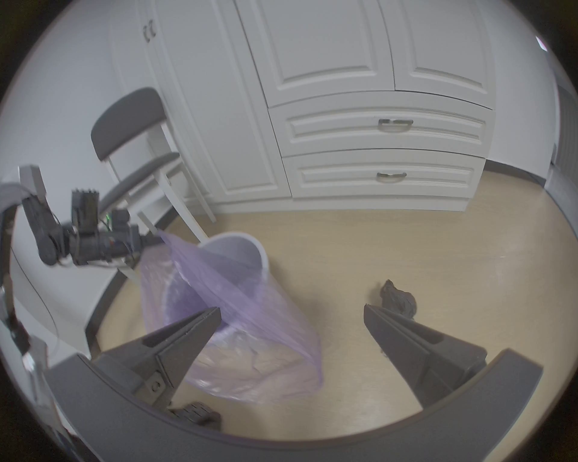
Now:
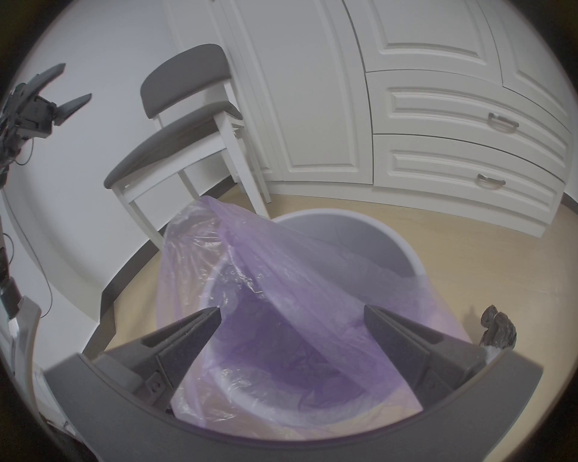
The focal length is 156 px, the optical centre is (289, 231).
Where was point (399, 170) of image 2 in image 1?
[308, 182]
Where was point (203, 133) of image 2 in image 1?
[147, 184]
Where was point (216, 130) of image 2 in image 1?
[156, 183]
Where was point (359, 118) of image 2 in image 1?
[269, 146]
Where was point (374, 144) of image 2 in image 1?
[284, 165]
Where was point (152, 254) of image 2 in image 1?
[119, 285]
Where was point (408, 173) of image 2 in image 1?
[316, 183]
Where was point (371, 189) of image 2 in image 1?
[291, 200]
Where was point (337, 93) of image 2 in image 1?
[249, 128]
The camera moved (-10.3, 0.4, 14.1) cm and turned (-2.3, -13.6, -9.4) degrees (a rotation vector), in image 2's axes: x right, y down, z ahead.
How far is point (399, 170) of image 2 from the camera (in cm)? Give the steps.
Same point in image 1: (308, 182)
Lens distortion: too large to triangulate
Depth by eye ≈ 42.1 cm
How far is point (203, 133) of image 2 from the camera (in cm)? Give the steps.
Same point in image 1: (147, 184)
Lens distortion: too large to triangulate
Depth by eye ≈ 25.9 cm
